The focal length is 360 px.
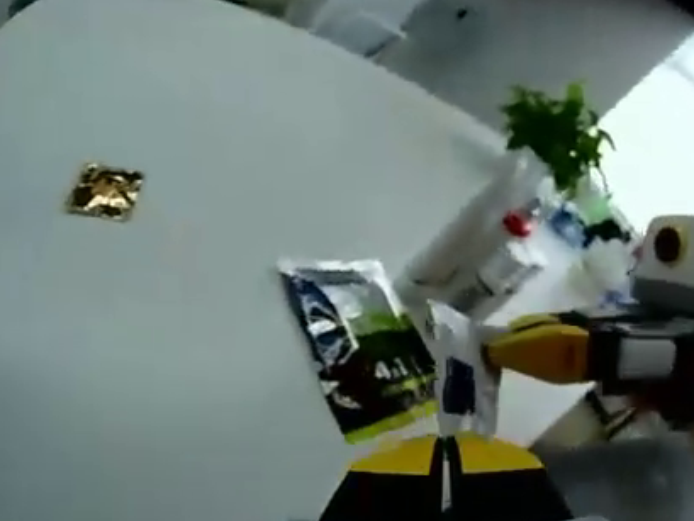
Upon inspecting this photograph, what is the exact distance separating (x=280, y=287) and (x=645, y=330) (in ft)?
0.840

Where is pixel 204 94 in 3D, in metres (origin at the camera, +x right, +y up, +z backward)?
(-0.205, 0.221, -0.424)

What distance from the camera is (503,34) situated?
227.6 cm

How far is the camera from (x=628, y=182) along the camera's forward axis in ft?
5.682

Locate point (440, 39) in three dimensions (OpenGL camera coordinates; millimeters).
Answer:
(702, 1968, -2678)

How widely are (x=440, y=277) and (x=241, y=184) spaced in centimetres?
21.7

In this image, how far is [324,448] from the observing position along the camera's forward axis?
0.214m

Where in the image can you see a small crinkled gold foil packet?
(106, 189)

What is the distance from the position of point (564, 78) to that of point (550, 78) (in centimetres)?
10.5

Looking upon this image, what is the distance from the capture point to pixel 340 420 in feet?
0.766

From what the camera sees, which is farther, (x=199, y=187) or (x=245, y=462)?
(x=199, y=187)

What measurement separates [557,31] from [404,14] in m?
1.206

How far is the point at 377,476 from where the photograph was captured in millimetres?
81

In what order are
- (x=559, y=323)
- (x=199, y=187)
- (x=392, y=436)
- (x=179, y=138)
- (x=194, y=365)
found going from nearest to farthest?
(x=559, y=323), (x=194, y=365), (x=392, y=436), (x=199, y=187), (x=179, y=138)

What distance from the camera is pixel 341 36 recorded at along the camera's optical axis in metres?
1.105

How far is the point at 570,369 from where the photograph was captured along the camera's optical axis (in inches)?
5.35

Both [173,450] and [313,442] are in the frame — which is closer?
[173,450]

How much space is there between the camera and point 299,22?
2.281 metres
